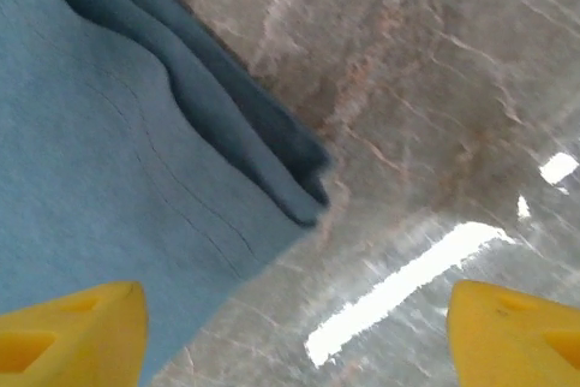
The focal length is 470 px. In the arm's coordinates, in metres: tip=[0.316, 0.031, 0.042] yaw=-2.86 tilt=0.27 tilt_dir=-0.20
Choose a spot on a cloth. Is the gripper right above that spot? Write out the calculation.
Cloth: at (91, 147)
Where the gripper would land: (323, 230)
Offset right in the picture ≈ -0.063 m
Offset up in the picture ≈ 0.017 m
Picture right, in the arm's axes = (cos(yaw), sin(yaw)) = (cos(-2.86), sin(-2.86)) = (-0.961, -0.278)
Picture up, in the arm's axes = (-sin(yaw), cos(yaw)) = (0.278, -0.961)
Move = offset right · picture right + offset up · picture up = -0.063 · (-0.961, -0.278) + 0.017 · (0.278, -0.961) = (0.065, 0.001) m
Goal = tip + move = (0.316, 0.031) + (0.065, 0.001) = (0.381, 0.032) m
Length of the move = √(0.065² + 0.001²) = 0.065 m
Lined up (within 0.02 m)? 0.065 ≥ 0.02, so no
